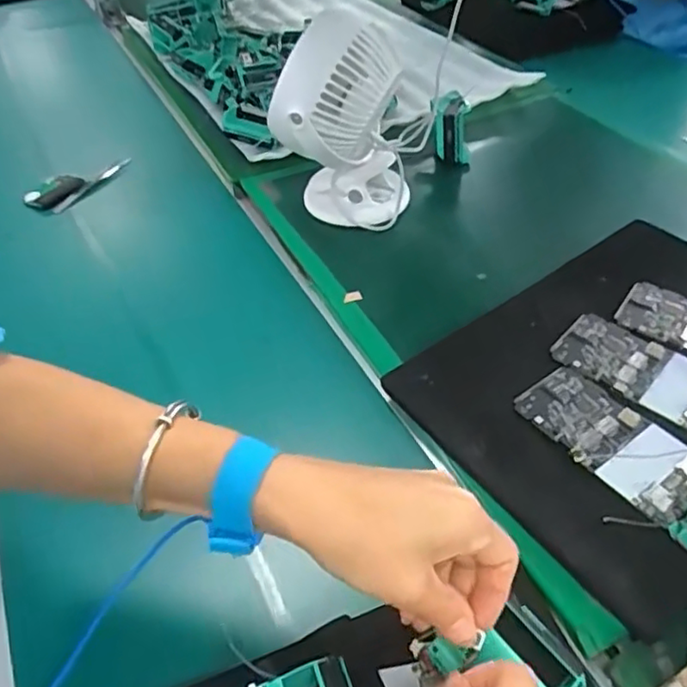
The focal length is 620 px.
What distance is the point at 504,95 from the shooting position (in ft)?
2.68

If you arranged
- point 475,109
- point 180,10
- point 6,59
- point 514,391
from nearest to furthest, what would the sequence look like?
point 514,391 < point 475,109 < point 180,10 < point 6,59

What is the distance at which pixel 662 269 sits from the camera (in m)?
0.57

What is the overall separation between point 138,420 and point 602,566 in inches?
11.49

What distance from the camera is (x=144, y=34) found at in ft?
3.46

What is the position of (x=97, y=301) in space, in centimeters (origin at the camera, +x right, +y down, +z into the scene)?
(-73.0, -12.7, 186.8)

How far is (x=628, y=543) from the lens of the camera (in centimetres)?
39.9

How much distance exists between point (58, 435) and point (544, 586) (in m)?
0.29

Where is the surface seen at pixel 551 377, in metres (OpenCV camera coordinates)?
(0.165, 0.027, 0.491)

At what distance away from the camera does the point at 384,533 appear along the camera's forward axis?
0.971 feet

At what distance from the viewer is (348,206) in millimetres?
682

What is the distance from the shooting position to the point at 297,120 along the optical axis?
576mm

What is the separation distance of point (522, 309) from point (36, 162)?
52.33 inches

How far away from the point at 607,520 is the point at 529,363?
0.14 metres

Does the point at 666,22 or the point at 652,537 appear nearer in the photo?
the point at 652,537

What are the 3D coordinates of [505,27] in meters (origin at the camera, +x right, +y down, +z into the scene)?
(0.276, -0.535, 1.019)

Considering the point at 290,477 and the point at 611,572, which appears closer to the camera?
the point at 290,477

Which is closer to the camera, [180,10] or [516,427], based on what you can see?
[516,427]

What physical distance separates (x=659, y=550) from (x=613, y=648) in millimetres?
67

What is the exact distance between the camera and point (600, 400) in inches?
18.71

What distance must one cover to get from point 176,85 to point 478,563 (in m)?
0.86

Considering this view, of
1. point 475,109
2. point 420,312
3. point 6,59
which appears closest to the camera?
point 420,312

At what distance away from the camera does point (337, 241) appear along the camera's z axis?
0.67 m
